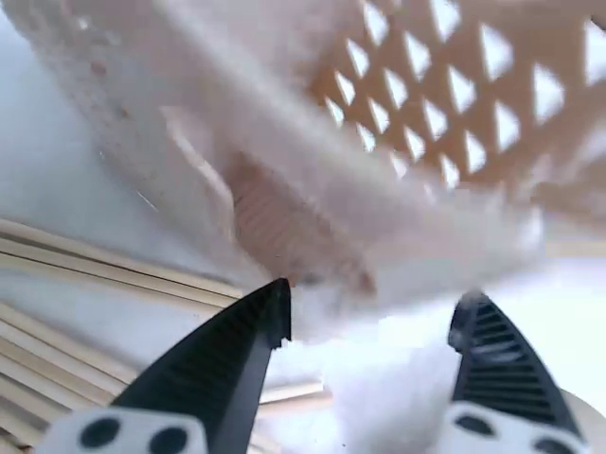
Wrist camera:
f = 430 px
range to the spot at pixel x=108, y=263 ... 18.5 cm.
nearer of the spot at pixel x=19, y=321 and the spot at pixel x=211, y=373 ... The spot at pixel x=211, y=373.
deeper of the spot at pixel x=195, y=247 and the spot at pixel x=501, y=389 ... The spot at pixel x=195, y=247.
